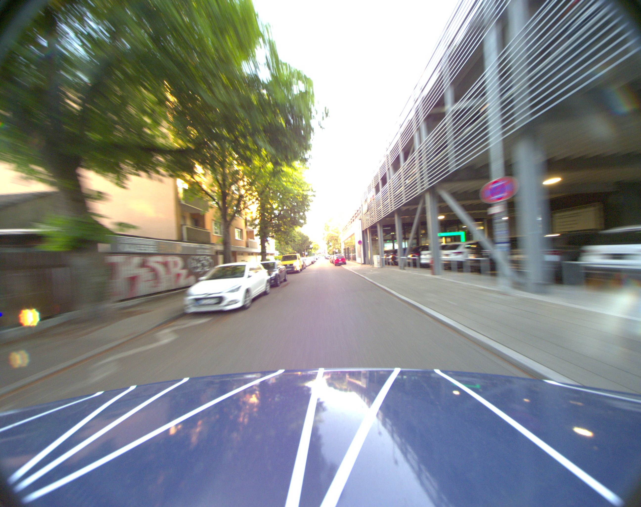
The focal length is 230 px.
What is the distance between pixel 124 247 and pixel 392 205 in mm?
15255

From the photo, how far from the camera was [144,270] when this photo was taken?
8753 millimetres

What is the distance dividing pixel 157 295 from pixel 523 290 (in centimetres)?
1287

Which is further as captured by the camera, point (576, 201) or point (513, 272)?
point (576, 201)

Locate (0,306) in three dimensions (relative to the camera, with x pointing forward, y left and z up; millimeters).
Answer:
(4850, 6926, -1089)

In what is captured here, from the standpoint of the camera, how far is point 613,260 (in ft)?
16.8

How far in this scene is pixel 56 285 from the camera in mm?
5854

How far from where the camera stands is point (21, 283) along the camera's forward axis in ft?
17.1

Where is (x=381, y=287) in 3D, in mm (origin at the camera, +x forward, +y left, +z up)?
(10096, -2669, -1426)

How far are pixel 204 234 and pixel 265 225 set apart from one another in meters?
6.41

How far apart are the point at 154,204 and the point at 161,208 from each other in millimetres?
504

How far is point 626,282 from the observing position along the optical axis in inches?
190

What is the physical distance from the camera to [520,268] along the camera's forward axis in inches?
298

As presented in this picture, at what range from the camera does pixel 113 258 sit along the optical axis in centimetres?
751

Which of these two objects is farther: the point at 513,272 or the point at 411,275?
the point at 411,275

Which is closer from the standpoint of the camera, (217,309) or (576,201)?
(217,309)

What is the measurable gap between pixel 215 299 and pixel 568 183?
22.1 meters

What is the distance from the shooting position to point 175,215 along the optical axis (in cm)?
1518

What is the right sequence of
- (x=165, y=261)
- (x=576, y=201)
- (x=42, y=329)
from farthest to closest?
1. (x=576, y=201)
2. (x=165, y=261)
3. (x=42, y=329)

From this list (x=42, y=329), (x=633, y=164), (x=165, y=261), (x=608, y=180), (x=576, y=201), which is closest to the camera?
(x=42, y=329)

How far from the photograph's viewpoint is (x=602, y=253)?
17.4 ft

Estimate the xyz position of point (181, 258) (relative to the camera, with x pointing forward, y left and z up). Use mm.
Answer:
(10991, 6866, -139)

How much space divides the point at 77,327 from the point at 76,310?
1.47ft
